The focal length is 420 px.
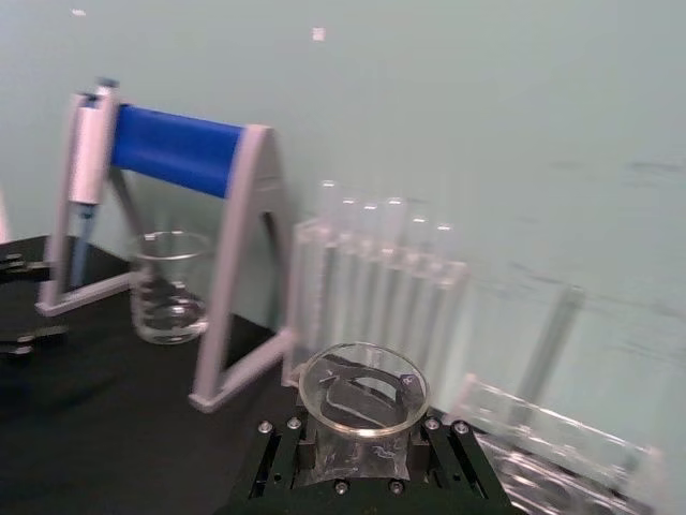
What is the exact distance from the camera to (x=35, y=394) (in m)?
0.408

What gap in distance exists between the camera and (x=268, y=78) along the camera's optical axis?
1.503 ft

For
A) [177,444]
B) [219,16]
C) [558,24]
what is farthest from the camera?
[219,16]

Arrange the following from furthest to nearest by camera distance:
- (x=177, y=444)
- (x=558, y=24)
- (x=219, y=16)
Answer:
(x=219, y=16), (x=177, y=444), (x=558, y=24)

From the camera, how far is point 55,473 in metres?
0.335

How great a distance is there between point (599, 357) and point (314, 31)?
398 mm

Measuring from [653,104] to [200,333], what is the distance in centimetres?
50.5

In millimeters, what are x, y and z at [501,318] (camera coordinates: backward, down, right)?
(-394, 57, 150)

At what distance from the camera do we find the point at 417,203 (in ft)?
1.334

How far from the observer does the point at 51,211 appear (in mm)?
808

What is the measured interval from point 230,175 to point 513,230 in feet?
0.848

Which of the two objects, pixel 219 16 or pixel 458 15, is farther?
pixel 219 16

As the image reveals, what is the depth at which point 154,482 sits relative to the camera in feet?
1.111

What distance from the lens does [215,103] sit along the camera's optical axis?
50.8 centimetres

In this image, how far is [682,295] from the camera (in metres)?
0.314

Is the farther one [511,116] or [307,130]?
[307,130]

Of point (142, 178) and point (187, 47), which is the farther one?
point (142, 178)

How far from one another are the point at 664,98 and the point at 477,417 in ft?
1.032

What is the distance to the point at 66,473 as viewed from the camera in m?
0.336

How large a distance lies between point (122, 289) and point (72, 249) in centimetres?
8.7

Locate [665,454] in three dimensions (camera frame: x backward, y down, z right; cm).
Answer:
(-35.2, 16.5, 27.3)

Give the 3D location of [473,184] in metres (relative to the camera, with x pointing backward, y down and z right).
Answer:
(-0.373, -0.065, 0.117)

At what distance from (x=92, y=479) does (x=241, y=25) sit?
45.7 centimetres
